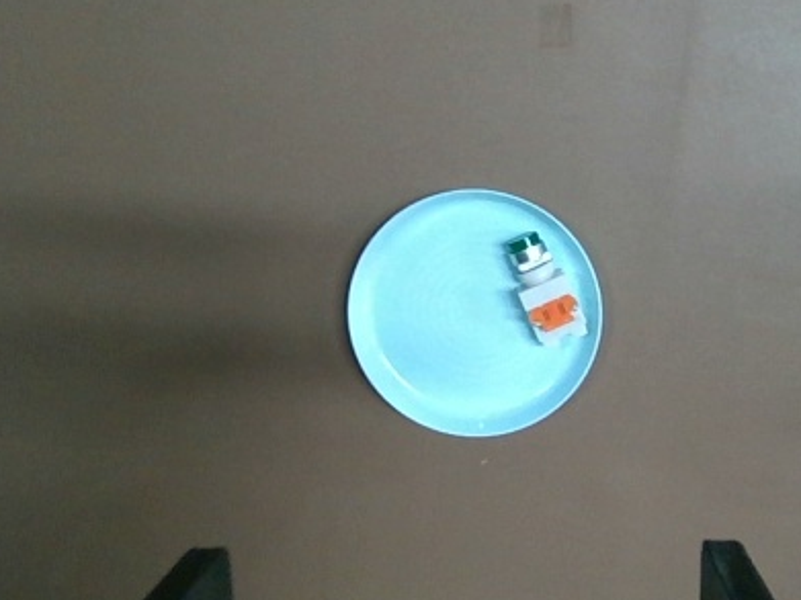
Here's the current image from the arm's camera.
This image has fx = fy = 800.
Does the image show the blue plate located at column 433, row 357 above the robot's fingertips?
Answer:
Yes.
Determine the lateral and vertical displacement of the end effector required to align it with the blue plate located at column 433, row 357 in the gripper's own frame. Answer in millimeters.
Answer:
Left by 56 millimeters / down by 46 millimeters.
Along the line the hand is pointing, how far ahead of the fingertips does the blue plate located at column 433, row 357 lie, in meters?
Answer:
Around 0.425 meters.
